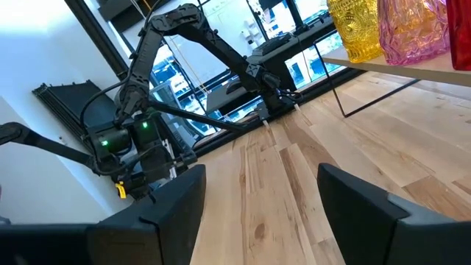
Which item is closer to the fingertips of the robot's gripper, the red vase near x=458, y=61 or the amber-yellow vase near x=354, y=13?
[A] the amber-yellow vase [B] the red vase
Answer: B
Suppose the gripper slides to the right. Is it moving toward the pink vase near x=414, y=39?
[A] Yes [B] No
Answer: A
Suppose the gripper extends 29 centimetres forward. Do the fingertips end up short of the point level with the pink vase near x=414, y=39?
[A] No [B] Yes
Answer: A
